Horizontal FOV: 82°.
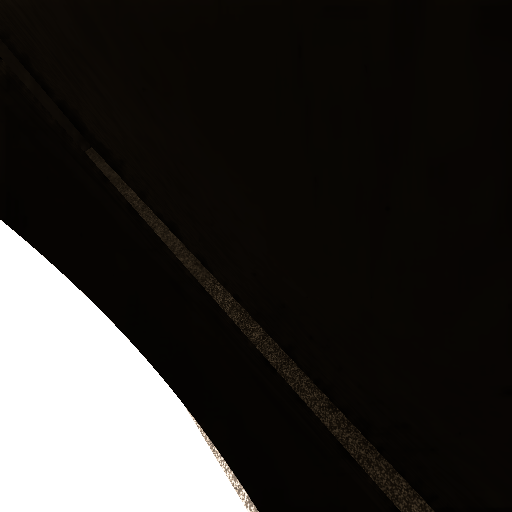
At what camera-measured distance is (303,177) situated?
0.501ft

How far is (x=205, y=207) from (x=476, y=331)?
0.352 metres

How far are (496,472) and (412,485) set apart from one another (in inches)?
36.26

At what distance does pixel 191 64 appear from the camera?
0.534ft

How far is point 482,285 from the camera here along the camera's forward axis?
0.351 feet

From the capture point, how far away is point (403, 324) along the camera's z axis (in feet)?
0.591

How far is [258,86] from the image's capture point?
0.129 meters

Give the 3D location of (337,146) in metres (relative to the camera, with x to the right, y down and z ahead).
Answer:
(0.032, -0.043, 0.116)

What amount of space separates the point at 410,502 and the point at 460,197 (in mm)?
1271

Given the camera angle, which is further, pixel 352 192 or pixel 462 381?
pixel 462 381

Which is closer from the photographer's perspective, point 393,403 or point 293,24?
point 293,24

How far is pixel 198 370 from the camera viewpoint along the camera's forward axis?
27 mm

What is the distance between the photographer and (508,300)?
4.03 inches

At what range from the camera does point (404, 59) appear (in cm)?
7.5

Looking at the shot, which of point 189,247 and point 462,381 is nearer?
point 462,381

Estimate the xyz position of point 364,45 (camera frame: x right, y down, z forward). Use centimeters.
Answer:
(3.0, -5.7, 8.0)

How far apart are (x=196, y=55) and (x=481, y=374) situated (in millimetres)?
219

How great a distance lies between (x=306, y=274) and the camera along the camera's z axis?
264mm

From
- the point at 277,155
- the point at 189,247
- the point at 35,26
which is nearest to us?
the point at 277,155

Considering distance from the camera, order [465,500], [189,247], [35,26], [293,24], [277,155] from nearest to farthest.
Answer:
[293,24], [277,155], [465,500], [35,26], [189,247]

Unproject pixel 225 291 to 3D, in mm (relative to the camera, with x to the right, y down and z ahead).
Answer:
(-161, 187, 1554)

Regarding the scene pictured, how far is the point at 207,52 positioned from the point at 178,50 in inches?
1.29

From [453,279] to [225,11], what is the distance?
137 millimetres
